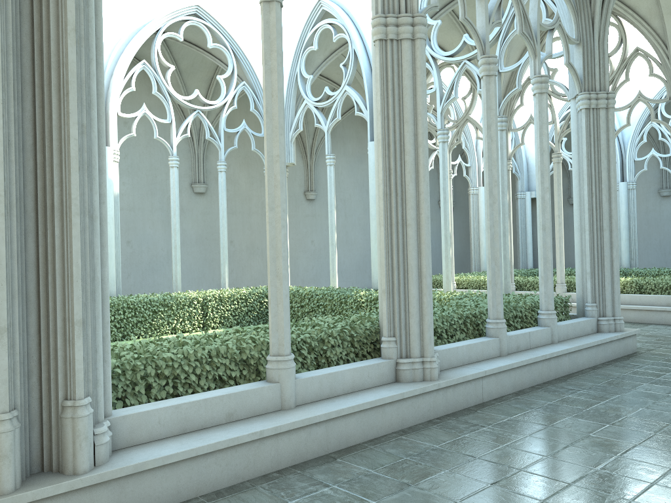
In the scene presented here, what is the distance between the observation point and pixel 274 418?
15.2ft

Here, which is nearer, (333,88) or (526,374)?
(526,374)

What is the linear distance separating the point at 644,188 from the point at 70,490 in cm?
2633

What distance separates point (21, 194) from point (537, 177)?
663 centimetres

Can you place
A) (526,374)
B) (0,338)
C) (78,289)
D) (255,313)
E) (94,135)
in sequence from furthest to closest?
1. (255,313)
2. (526,374)
3. (94,135)
4. (78,289)
5. (0,338)

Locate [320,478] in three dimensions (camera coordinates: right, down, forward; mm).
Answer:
(-109, 1671, 4278)

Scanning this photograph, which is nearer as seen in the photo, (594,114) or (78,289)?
(78,289)

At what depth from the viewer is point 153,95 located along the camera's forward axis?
694 inches

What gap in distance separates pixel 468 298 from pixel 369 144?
4.38 m

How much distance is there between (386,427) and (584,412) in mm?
2112

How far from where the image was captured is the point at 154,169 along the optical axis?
57.7 feet

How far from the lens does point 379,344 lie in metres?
6.24

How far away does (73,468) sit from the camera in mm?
3503

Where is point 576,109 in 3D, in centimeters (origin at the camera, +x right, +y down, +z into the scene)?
(385, -227, 929)

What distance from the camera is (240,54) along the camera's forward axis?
14742 mm

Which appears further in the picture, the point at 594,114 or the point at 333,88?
the point at 333,88

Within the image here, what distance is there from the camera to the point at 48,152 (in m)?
3.57

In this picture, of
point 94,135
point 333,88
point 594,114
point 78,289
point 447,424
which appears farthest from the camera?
point 333,88

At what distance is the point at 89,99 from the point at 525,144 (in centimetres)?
2348

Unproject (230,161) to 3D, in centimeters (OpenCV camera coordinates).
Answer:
(-351, -300, 1938)

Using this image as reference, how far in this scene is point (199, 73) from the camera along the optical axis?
685 inches

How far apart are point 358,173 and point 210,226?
7.13m

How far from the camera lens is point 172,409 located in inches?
166
